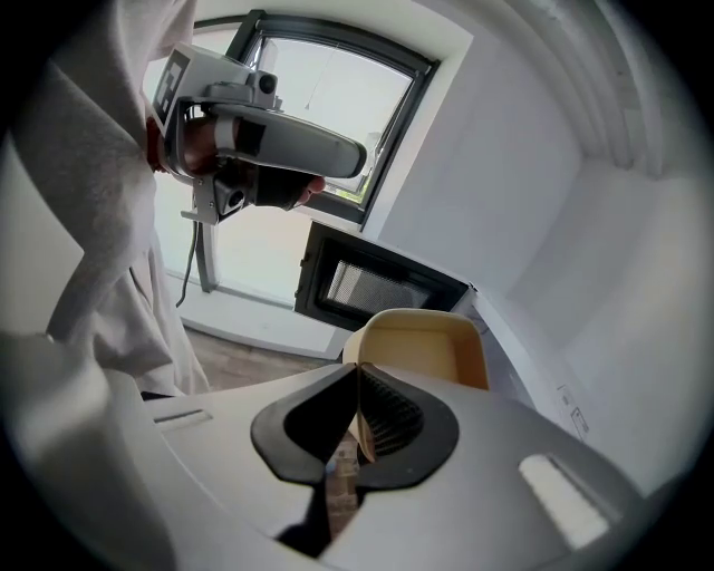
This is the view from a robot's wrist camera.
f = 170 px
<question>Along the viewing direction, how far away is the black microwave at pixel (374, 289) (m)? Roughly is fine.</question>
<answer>0.35 metres</answer>
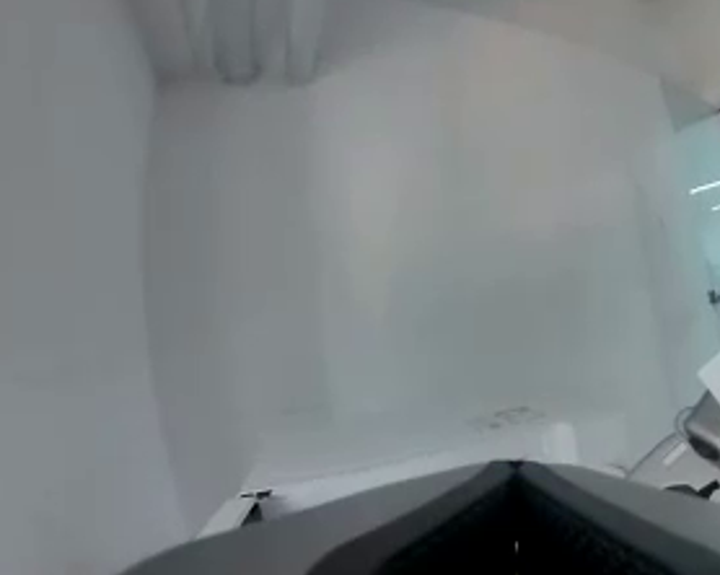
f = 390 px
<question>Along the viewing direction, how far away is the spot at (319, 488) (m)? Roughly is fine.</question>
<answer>0.38 metres</answer>
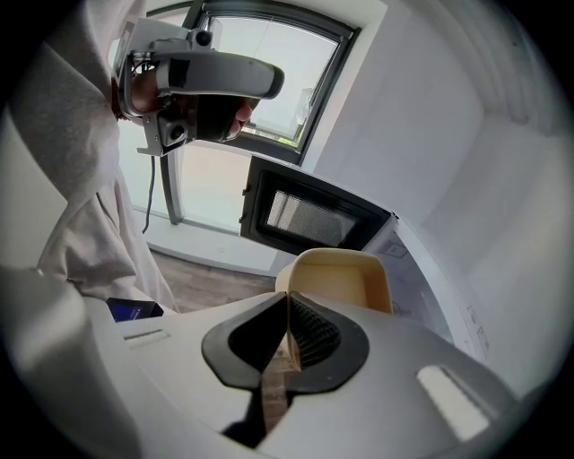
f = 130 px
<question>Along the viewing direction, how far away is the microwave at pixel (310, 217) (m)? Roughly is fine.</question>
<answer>0.33 metres</answer>
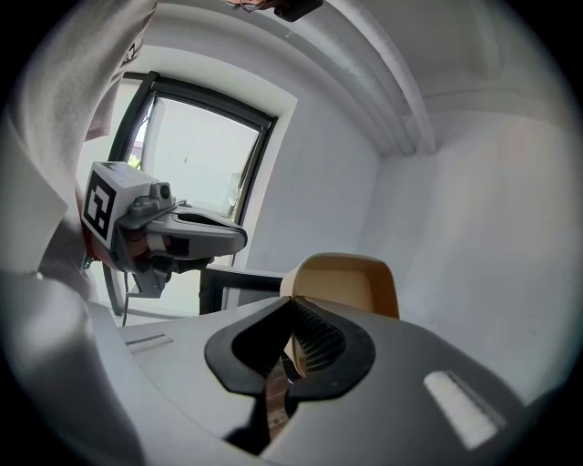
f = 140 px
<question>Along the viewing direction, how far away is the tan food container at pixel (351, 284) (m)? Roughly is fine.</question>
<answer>0.15 metres</answer>
